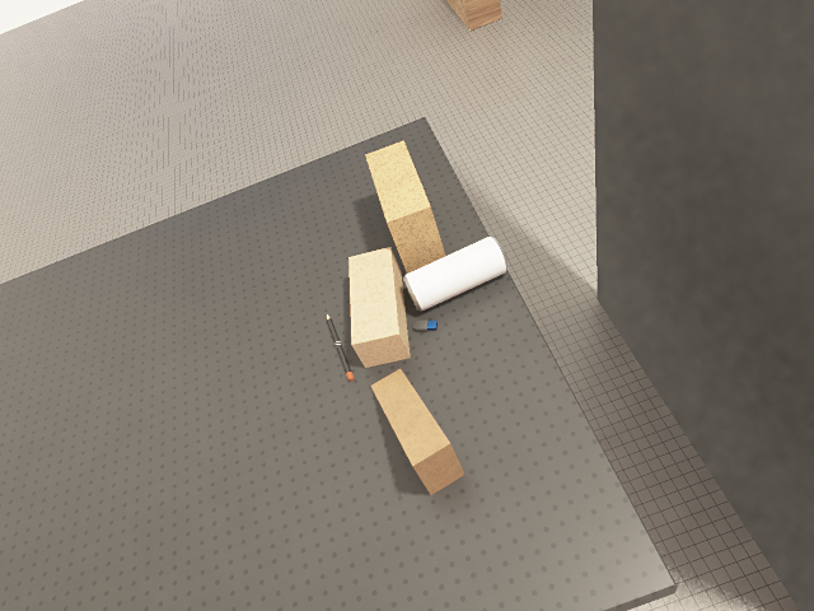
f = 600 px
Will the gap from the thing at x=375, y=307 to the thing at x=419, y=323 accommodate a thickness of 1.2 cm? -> No
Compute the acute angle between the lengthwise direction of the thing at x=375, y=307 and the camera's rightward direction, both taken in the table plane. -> 85 degrees
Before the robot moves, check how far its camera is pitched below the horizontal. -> 50 degrees
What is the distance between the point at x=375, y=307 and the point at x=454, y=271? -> 11.2 cm
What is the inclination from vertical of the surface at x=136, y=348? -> 90 degrees
